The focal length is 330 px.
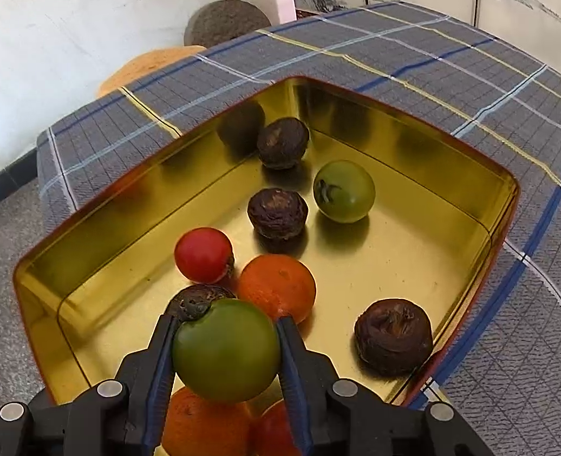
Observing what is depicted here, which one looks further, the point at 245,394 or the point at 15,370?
the point at 15,370

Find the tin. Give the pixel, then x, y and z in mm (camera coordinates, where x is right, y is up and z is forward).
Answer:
(471, 154), at (112, 42, 167)

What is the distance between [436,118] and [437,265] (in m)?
0.156

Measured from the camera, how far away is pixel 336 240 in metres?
0.195

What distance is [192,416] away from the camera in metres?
0.108

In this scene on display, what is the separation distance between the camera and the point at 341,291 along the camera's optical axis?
0.174 m

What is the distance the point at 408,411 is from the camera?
0.073 m

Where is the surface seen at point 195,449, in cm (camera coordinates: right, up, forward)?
(-2.9, -8.3, 10.2)

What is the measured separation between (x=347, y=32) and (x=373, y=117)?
0.298 meters

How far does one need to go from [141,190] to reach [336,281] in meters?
0.125

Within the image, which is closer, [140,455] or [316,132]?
[140,455]

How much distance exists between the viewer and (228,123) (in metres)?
0.211

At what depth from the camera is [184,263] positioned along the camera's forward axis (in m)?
0.166

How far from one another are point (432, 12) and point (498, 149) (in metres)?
0.443

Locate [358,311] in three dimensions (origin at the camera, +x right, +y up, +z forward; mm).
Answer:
(41, -42, 166)

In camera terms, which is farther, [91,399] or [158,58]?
[158,58]

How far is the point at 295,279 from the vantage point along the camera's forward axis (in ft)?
0.488

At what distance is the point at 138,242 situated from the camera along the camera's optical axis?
20.3cm
